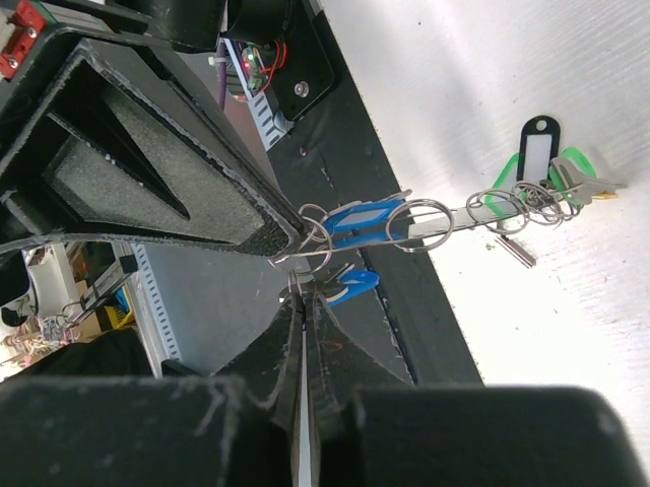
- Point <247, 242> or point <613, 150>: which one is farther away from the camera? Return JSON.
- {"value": "point <613, 150>"}
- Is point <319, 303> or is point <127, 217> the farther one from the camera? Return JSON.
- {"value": "point <127, 217>"}
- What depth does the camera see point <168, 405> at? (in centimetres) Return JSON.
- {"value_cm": 3.1}
